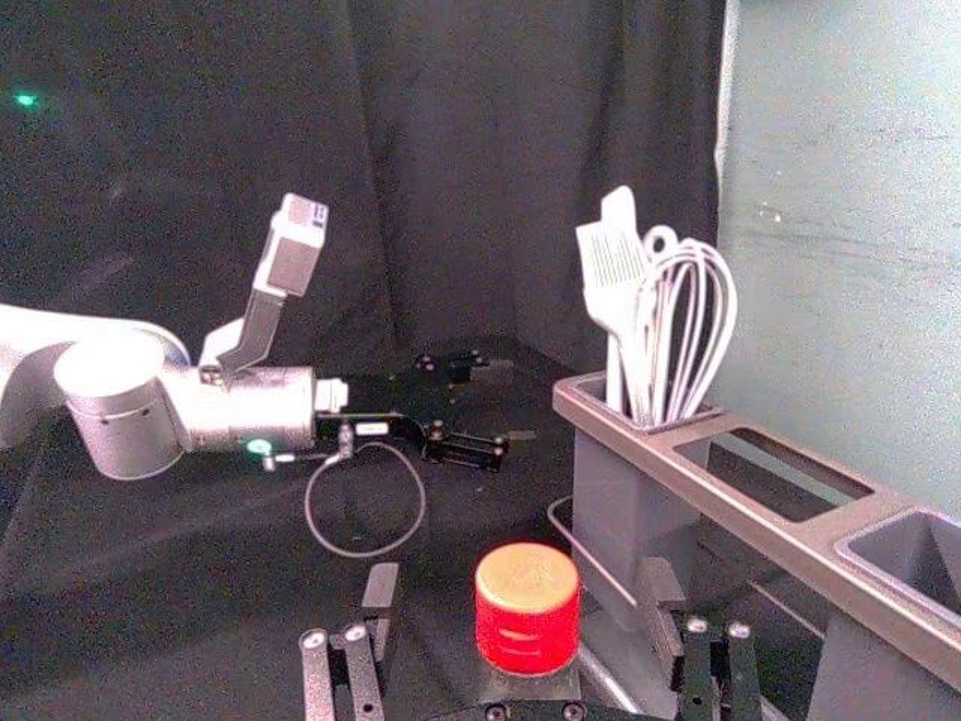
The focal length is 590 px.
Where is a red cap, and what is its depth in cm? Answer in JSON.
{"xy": [526, 582], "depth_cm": 16.1}
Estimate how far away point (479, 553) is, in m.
0.434
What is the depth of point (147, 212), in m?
0.719
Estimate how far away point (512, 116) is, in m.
0.803
